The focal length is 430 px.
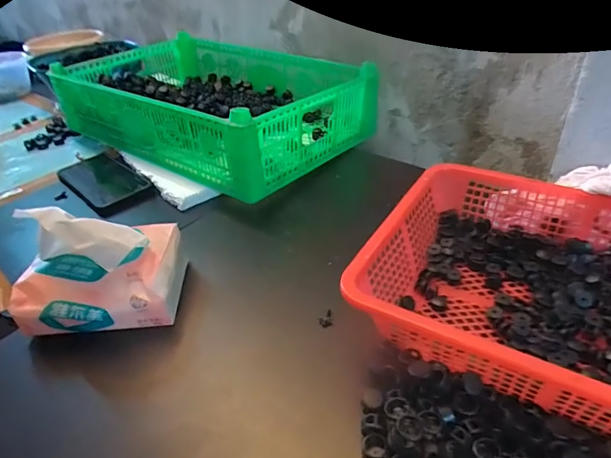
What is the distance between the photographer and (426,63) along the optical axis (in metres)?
0.65

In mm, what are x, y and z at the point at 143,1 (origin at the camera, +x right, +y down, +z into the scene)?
(-388, -545, 1030)

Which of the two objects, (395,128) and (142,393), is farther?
(395,128)

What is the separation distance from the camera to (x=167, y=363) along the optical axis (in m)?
0.37

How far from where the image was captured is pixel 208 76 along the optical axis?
86.3 cm

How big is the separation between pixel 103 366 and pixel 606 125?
0.55m

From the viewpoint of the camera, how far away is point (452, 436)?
279 mm

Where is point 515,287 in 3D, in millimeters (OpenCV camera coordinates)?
(192, 54, 394)

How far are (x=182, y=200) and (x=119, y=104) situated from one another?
0.20 meters

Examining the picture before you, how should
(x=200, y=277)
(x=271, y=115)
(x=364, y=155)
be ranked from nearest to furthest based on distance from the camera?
(x=200, y=277), (x=271, y=115), (x=364, y=155)

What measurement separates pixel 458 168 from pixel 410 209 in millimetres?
90

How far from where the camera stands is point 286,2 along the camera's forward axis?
736 millimetres

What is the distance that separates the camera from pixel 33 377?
38.3 centimetres

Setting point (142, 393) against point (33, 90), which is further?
point (33, 90)

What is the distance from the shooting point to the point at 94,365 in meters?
0.39

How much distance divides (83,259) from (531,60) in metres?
0.57

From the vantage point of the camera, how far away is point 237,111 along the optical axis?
0.47 metres

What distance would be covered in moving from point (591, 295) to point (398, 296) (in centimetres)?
16.1

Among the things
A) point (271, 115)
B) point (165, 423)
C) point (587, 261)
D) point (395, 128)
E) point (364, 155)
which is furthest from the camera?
point (395, 128)

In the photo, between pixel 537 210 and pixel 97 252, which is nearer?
pixel 97 252

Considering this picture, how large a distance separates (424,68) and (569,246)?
1.204ft

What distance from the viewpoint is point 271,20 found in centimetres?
78.2

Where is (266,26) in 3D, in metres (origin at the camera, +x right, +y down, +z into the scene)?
(-0.073, -0.376, 0.796)
